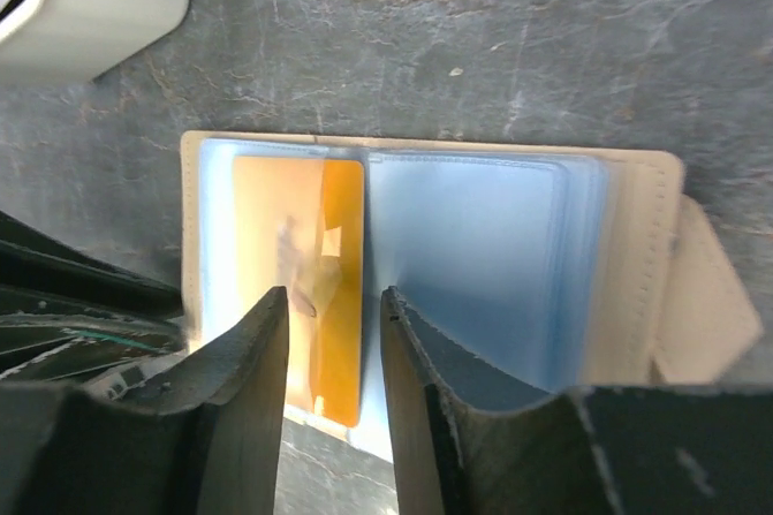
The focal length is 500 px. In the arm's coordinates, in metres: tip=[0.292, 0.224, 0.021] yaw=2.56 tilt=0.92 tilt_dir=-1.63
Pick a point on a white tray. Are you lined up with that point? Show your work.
White tray: at (99, 7)
Where the gripper would land if lowered vertically: (345, 292)
Error right in the picture ≈ -0.075 m
Error up in the picture ≈ 0.089 m
Picture right, in the arm's axes = (cos(yaw), sin(yaw)) = (cos(2.56), sin(2.56)) = (-0.836, 0.549)
Picture up, in the arm's axes = (-sin(yaw), cos(yaw)) = (-0.549, -0.836)
Move = error right · picture right + error up · picture up = -0.075 · (-0.836, 0.549) + 0.089 · (-0.549, -0.836) = (0.014, -0.116) m
Goal = tip + move = (0.292, 0.224) + (0.014, -0.116) = (0.306, 0.108) m
Length of the move = √(0.014² + (-0.116)²) = 0.117 m
Lined up (within 0.02 m)? 0.117 ≥ 0.02, so no
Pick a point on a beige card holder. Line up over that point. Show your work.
Beige card holder: at (628, 322)
Where the gripper would land if lowered vertically: (345, 292)
Error right in the picture ≈ 0.077 m
Error up in the picture ≈ 0.000 m
Picture right, in the arm's axes = (cos(yaw), sin(yaw)) = (cos(2.56), sin(2.56)) = (-0.836, 0.549)
Picture up, in the arm's axes = (-sin(yaw), cos(yaw)) = (-0.549, -0.836)
Move = error right · picture right + error up · picture up = 0.077 · (-0.836, 0.549) + 0.000 · (-0.549, -0.836) = (-0.064, 0.042) m
Goal = tip + move = (0.292, 0.224) + (-0.064, 0.042) = (0.228, 0.266) m
Length of the move = √((-0.064)² + 0.042²) = 0.077 m
Lined up to begin with (within 0.02 m)? 0.077 ≥ 0.02, so no
